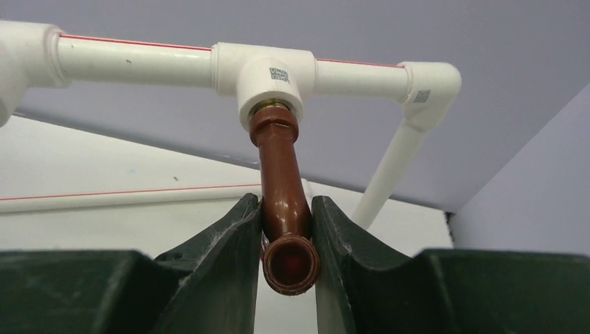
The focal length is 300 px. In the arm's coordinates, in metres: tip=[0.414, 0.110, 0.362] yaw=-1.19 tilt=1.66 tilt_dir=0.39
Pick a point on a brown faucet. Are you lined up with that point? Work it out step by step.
Brown faucet: pixel (281, 188)
Spot straight below the gripper: (288, 202)
Error right in the image ≈ -0.005 m
Error up in the image ≈ -0.004 m
Image right, in the arm's axes = (cos(yaw), sin(yaw)) = (cos(-1.19), sin(-1.19)) = (0.372, -0.928)
Image up, in the arm's axes = (-sin(yaw), cos(yaw)) = (0.928, 0.372)
Move = error right × image right + error up × image up = -0.005 × (0.372, -0.928) + (-0.004) × (0.928, 0.372) = (-0.006, 0.003) m
Goal = tip + move = (0.414, 0.110) + (-0.006, 0.003) = (0.408, 0.113) m
Distance to move = √((-0.006)² + 0.003²) = 0.007 m
Lined up (within 0.02 m)? 0.007 < 0.02, so yes
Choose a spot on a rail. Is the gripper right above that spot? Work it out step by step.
Rail: pixel (132, 59)
Spot straight below the gripper: (288, 202)
Error right in the image ≈ -0.093 m
Error up in the image ≈ 0.066 m
Image right, in the arm's axes = (cos(yaw), sin(yaw)) = (cos(-1.19), sin(-1.19)) = (0.372, -0.928)
Image up, in the arm's axes = (-sin(yaw), cos(yaw)) = (0.928, 0.372)
Move = error right × image right + error up × image up = -0.093 × (0.372, -0.928) + 0.066 × (0.928, 0.372) = (0.027, 0.111) m
Goal = tip + move = (0.414, 0.110) + (0.027, 0.111) = (0.441, 0.221) m
Distance to move = √(0.027² + 0.111²) = 0.114 m
Lined up (within 0.02 m)? 0.114 ≥ 0.02, so no
